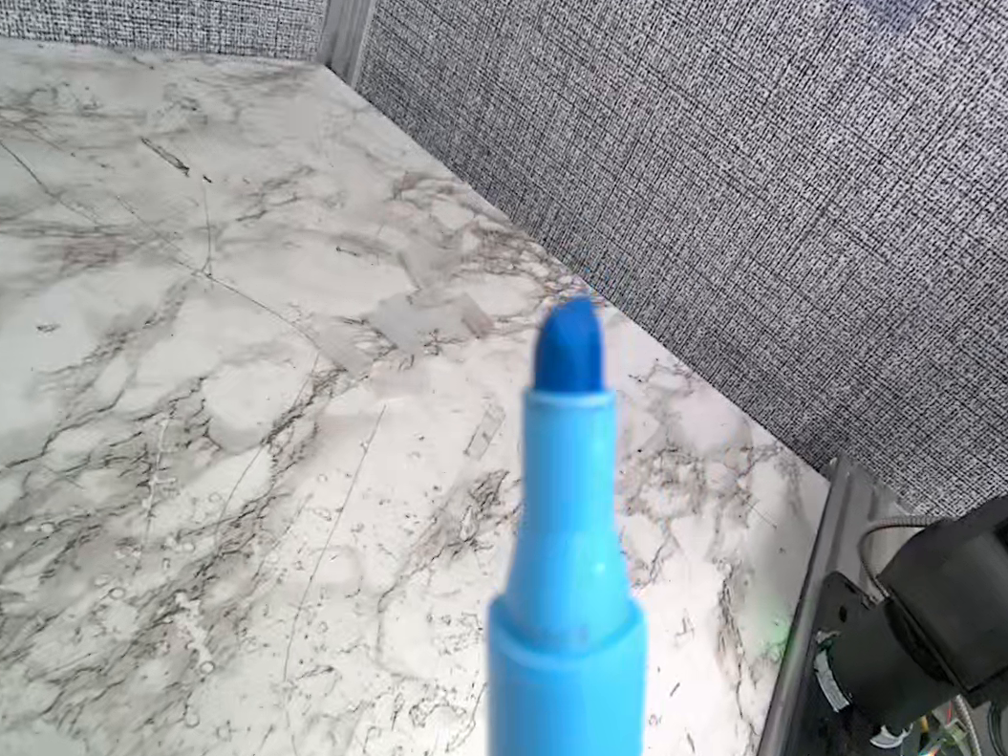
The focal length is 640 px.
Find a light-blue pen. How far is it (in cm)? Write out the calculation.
Pixel: (566, 615)
Opposite edges: (488, 651), (646, 652)
Span in the image = √((646 − 488)² + (652 − 651)²) = 158 px
True span ≈ 1.4 cm
Distance from the camera = focal length × true span / span in the image = 640 × 1.4 / 158 = 5.7 cm
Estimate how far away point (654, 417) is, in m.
0.548
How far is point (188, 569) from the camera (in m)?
0.279
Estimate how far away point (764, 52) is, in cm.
58.2
